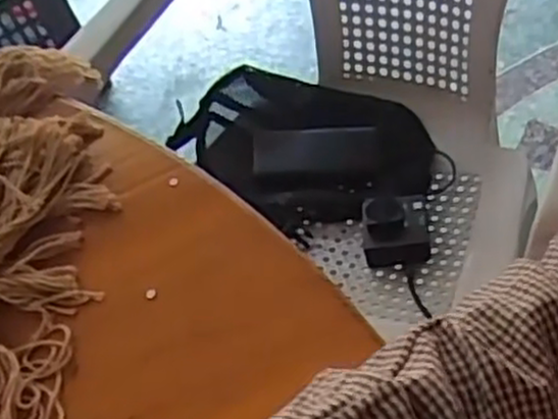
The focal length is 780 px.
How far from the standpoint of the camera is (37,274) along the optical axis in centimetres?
45.9

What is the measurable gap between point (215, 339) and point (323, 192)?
20.98 inches

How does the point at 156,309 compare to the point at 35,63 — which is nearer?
the point at 156,309

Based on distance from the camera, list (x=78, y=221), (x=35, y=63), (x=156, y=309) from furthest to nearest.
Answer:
1. (x=35, y=63)
2. (x=78, y=221)
3. (x=156, y=309)

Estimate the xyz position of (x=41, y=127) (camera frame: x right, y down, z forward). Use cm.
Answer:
(-14.2, -5.0, 50.8)

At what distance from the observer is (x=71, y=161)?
19.97 inches

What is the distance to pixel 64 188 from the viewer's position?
0.498m

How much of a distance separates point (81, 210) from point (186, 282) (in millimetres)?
85

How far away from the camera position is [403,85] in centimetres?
98.4

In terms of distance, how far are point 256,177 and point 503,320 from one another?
614 mm

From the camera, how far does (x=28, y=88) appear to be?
554 mm

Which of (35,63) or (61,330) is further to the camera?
(35,63)

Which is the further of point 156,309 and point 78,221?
point 78,221

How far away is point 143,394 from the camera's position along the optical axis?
0.413 metres

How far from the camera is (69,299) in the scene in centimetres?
45.5

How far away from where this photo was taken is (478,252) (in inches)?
33.49

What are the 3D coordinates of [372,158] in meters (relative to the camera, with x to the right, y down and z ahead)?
(0.116, -0.062, 0.950)

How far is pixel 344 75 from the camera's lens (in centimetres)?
100.3

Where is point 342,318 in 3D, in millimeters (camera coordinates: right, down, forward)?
(35, 58, 417)

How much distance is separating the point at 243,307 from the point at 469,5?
0.574m

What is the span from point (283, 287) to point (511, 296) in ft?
0.446

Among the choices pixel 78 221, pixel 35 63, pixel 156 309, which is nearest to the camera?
pixel 156 309

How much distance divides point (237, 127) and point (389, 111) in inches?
7.56
